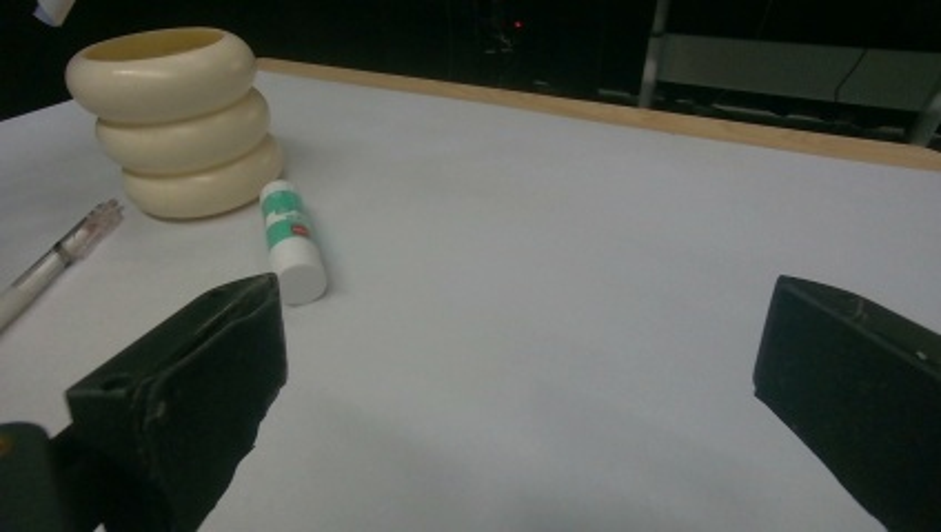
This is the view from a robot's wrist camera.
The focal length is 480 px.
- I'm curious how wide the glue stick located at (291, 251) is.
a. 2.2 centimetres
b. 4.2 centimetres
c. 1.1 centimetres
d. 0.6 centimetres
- a
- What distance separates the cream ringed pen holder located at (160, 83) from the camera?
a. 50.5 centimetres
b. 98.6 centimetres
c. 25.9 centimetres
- c
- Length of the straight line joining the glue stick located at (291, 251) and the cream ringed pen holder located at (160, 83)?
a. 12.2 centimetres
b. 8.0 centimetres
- a
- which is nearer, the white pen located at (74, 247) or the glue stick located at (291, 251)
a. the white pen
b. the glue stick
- b
